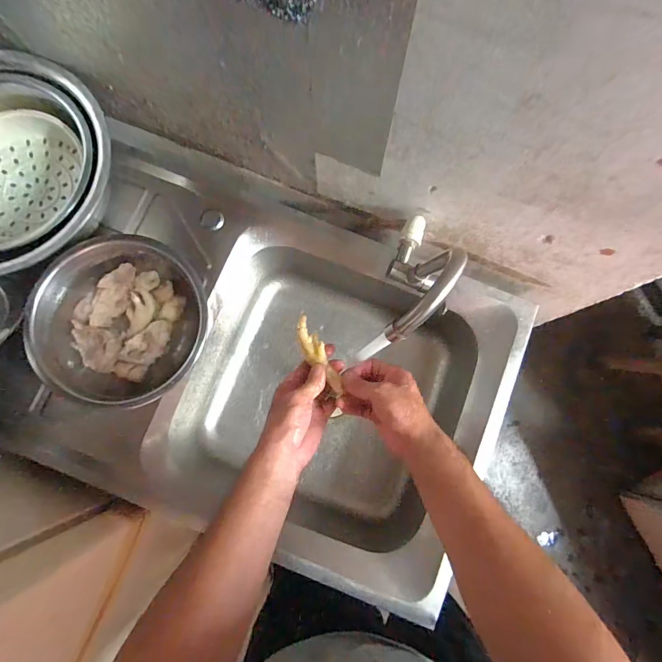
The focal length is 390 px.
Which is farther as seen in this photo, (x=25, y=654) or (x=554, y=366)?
(x=554, y=366)

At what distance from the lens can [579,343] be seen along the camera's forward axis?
1.648 metres

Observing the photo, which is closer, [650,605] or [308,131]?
[308,131]

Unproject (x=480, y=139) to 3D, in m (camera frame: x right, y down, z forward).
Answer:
(0.148, -0.189, 0.383)

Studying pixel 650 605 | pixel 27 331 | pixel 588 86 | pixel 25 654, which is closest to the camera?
pixel 588 86

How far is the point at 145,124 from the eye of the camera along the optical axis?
62.8cm

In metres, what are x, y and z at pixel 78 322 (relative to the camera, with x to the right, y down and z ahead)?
(-0.369, -0.012, 0.576)

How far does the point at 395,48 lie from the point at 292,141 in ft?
0.715

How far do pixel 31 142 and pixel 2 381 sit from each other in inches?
15.35

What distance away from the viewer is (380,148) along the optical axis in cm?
45.5

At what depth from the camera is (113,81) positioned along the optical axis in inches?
22.04

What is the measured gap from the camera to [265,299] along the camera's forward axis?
30.19 inches

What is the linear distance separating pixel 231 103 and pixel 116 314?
13.29 inches

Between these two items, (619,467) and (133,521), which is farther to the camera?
(619,467)

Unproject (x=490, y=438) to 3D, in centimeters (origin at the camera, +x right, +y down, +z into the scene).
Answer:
(23.9, 16.3, 57.6)

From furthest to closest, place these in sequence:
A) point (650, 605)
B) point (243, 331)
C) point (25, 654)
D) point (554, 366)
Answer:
point (554, 366) → point (650, 605) → point (243, 331) → point (25, 654)

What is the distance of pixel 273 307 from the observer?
0.779m

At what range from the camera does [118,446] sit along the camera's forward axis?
0.627 m

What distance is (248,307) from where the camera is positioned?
2.459 ft

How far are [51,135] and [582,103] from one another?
29.47 inches

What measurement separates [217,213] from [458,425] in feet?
1.711

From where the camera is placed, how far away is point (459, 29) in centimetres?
29.2

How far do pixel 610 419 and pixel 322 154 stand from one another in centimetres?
159.3
